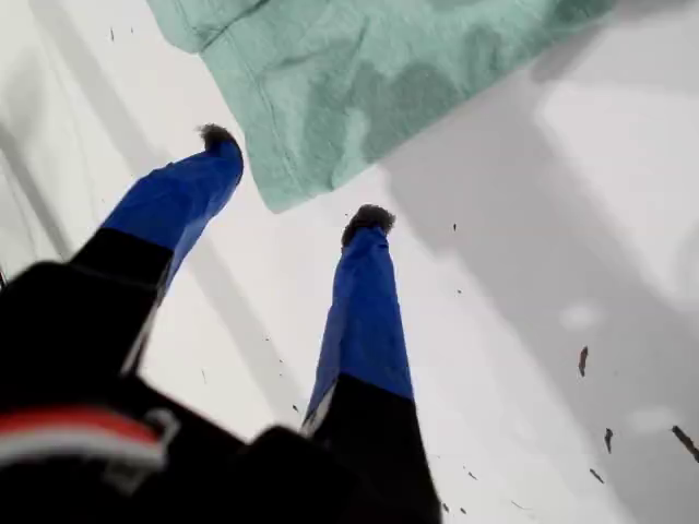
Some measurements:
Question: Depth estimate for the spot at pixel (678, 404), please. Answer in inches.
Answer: 7.1 inches

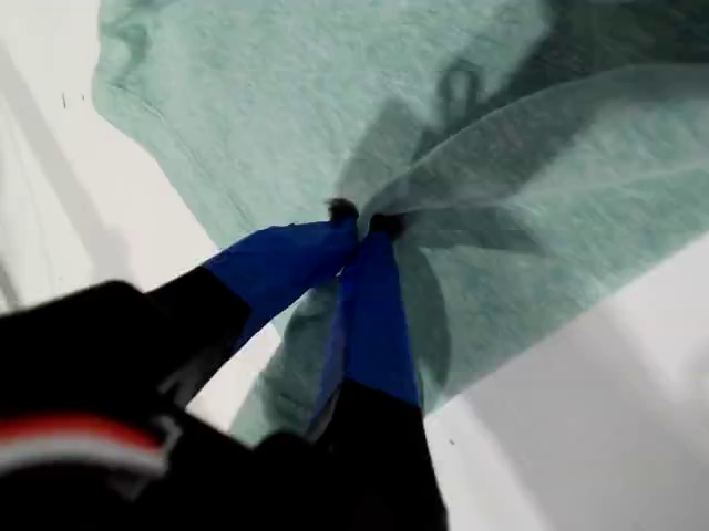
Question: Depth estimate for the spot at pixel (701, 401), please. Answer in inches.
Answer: 4.8 inches

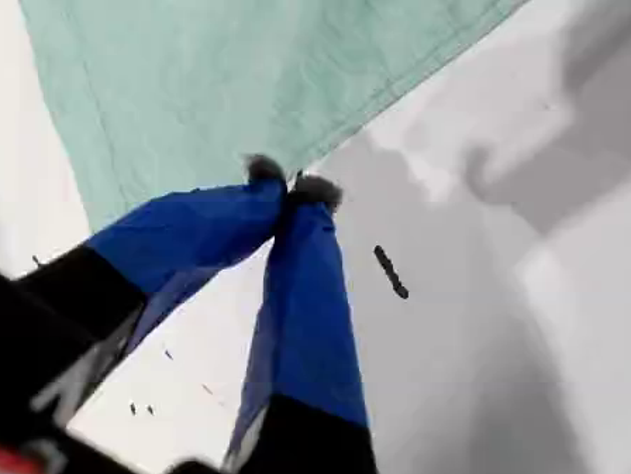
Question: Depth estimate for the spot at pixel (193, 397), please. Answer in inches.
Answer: 8.4 inches

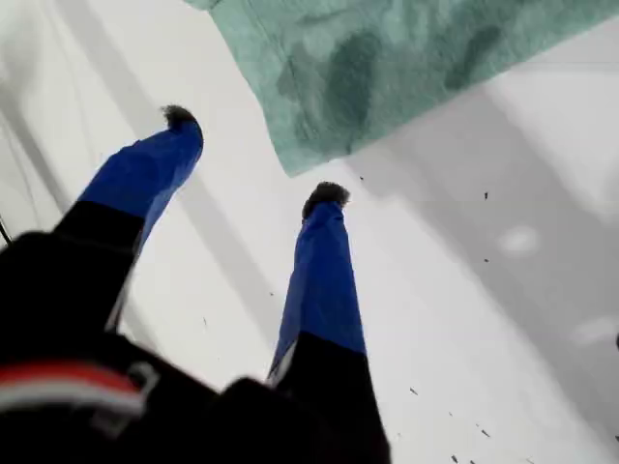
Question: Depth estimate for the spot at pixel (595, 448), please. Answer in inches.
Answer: 7.7 inches

